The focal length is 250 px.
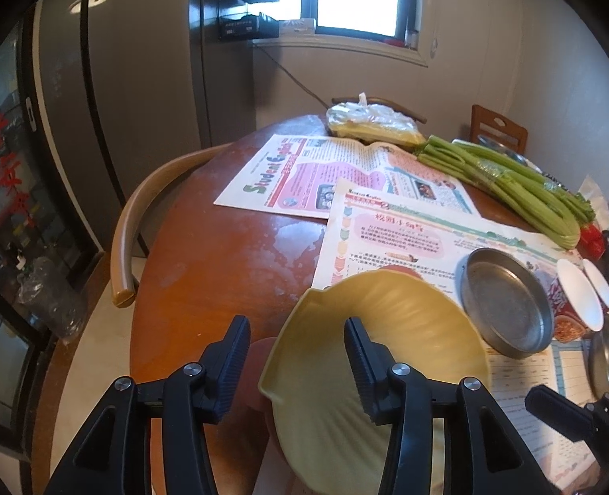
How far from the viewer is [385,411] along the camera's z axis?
6.2 centimetres

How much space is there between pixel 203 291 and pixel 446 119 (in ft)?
4.946

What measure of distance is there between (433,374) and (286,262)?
0.154 metres

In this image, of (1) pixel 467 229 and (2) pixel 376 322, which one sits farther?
(1) pixel 467 229

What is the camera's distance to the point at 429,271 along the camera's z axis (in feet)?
0.736

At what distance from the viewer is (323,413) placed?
116mm

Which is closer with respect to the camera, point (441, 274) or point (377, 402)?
point (377, 402)

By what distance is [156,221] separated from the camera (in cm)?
99.5

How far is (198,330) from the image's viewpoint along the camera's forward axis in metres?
0.169

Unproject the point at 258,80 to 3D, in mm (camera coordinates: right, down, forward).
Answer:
(-241, -892, 1078)

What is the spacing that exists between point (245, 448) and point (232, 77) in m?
1.109

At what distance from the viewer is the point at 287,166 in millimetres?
362

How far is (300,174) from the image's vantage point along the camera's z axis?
34.2 centimetres

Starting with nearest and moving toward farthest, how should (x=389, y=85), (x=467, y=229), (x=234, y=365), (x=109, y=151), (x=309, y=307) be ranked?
(x=234, y=365) < (x=309, y=307) < (x=467, y=229) < (x=109, y=151) < (x=389, y=85)

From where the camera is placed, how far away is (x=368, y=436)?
0.107 meters

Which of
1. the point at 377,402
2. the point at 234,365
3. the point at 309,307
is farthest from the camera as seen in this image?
the point at 309,307

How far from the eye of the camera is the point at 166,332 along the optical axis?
16.4 centimetres

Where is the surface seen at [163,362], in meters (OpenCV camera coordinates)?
(-0.104, 0.084, 0.146)

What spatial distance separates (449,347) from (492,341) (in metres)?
0.065

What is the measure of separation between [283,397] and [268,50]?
4.569 feet

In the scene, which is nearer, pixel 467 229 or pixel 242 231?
pixel 242 231

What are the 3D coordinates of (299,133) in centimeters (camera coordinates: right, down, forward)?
(-0.9, -24.0, 48.0)

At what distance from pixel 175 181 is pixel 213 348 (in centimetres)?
46.8
